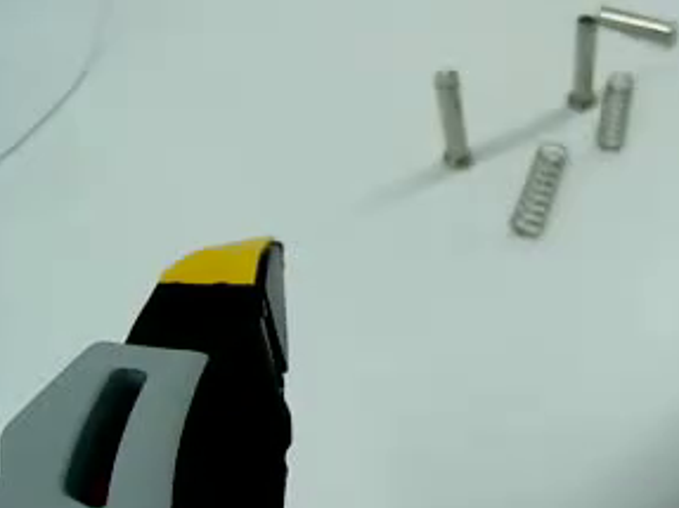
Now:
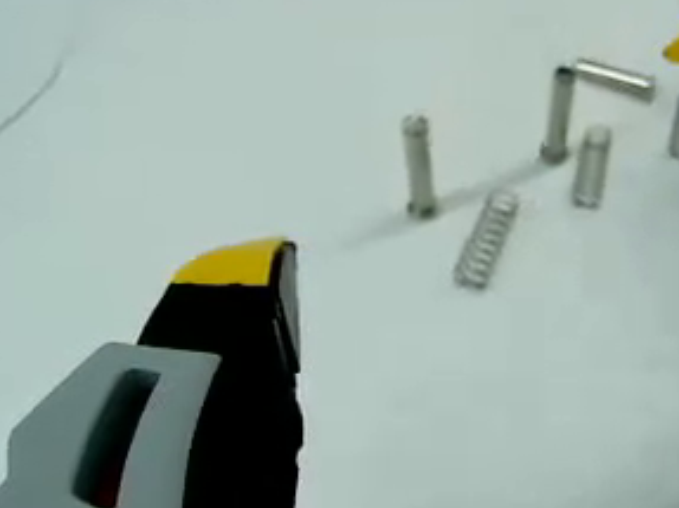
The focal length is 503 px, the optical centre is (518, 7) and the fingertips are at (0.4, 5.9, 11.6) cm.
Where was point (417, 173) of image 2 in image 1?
[451, 125]
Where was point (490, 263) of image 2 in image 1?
[543, 209]
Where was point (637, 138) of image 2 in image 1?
[660, 81]
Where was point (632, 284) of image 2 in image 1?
[658, 225]
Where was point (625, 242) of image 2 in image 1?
[650, 185]
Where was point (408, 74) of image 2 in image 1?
[436, 31]
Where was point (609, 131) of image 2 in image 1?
[631, 76]
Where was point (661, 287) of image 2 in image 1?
out of view
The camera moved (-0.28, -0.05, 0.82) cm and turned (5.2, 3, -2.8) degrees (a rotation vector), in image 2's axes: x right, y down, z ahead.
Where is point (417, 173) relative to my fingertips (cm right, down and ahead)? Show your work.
Same point in image 1: (451, 125)
Lens distortion: small
With the camera's turn undone = (451, 125) rotated by (-5.2, -3, 2.8) degrees = (415, 171)
Disparity in x = 415 − 417 = -2 px, too small to triangulate
Depth ≈ 21.5 cm
Right of the camera ≈ -4.6 cm
Down from the camera ≈ 7.5 cm
Offset = (right, down, depth) − fingertips = (-4.6, 7.5, 21.5) − (0.4, 5.9, 11.6) = (-5.0, 1.6, 9.9) cm
Would closing now pinch that exact spot? no
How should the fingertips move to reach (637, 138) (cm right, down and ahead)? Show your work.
Same point in image 1: (660, 81)
Lens distortion: small
With the camera's turn undone = (660, 81) rotated by (-5.2, -3, 2.8) degrees = (629, 133)
Disparity in x = 629 − 637 = -8 px, too small to triangulate
Depth ≈ 29.4 cm
Right of the camera ≈ 7.3 cm
Down from the camera ≈ 8.0 cm
Offset = (right, down, depth) − fingertips = (7.3, 8.0, 29.4) − (0.4, 5.9, 11.6) = (6.9, 2.1, 17.8) cm
Would closing now pinch that exact spot? no
